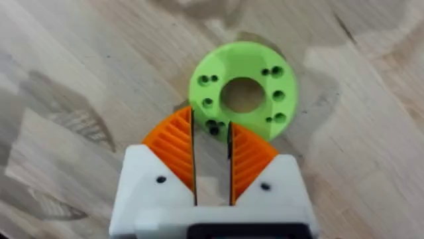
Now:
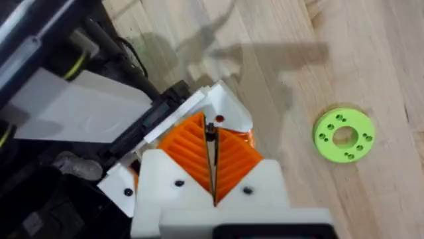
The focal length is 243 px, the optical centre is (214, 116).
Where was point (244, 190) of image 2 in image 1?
on the gripper
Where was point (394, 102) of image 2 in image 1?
[314, 17]
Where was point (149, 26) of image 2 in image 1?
out of view
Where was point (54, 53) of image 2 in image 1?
moved
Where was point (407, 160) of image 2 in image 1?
[379, 112]
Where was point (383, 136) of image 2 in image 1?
[320, 86]
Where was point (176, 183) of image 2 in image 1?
on the gripper
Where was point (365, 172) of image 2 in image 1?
[316, 156]
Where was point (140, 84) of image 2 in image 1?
out of view
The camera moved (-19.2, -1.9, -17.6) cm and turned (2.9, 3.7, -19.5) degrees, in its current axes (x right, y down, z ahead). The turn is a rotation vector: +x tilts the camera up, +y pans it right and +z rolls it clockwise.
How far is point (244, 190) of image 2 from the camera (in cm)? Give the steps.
Same point in image 1: it moves with the camera, so can't triangulate
Depth ≈ 12.6 cm
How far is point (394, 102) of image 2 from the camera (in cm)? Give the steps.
Same point in image 1: (314, 17)
Lens distortion: small
With the camera's turn undone = (314, 17) rotated by (-2.9, -3.7, 19.5) degrees = (319, 68)
Disparity in x = 319 − 394 = -75 px
Pixels from centre = 319 − 214 = 105 px
Depth = (focal length × move right − pixels from centre × move ahead) / disparity = (243 × (-19.2) − 105 × (-17.6)) / (-75) = (-4665.6 − (-1848)) / (-75) = -2817.6 / (-75) = 37.6 cm
